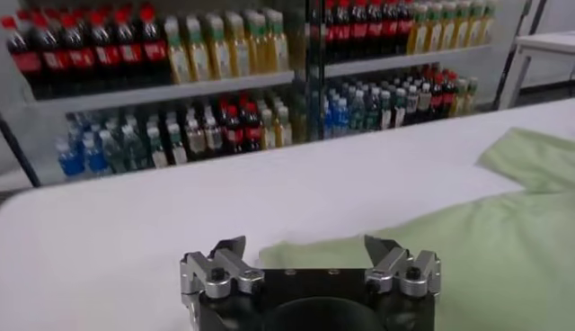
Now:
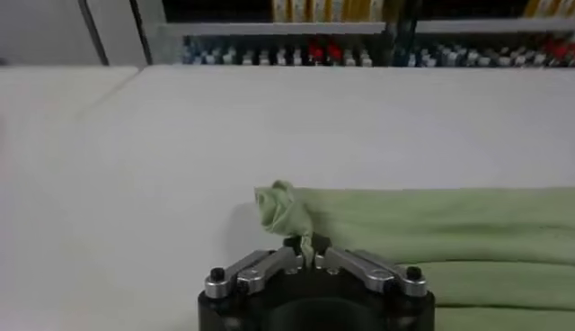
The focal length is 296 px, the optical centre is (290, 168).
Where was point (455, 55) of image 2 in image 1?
[361, 92]
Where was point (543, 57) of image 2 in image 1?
[428, 84]
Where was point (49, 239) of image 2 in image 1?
out of view
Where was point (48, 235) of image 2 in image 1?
out of view
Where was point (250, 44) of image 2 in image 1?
[152, 107]
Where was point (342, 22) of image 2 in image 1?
[251, 75]
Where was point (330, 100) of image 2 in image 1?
[290, 205]
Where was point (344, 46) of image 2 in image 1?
[256, 96]
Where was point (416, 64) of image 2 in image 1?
[329, 105]
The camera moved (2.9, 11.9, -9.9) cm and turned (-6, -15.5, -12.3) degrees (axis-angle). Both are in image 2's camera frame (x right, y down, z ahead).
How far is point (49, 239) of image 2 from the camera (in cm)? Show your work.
In image 1: out of view, so can't triangulate
Depth by eye ≈ 24.3 cm
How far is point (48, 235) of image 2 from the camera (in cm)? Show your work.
In image 1: out of view, so can't triangulate
Depth by eye ≈ 24.7 cm
